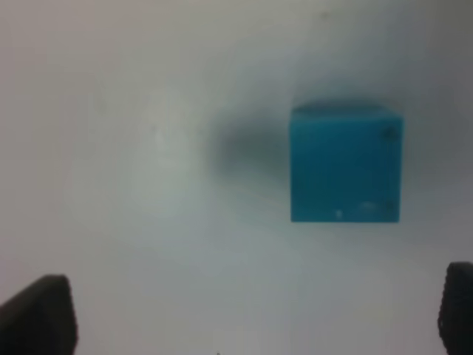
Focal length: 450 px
**Check whether the end effector's approach axis comes within 20 mm of the blue cube @ [346, 165].
A. Yes
B. No**
B.

**How far forward of the tool tip is the blue cube @ [346, 165], along the tool axis?
A. 190 mm
B. 101 mm
C. 53 mm**
C.

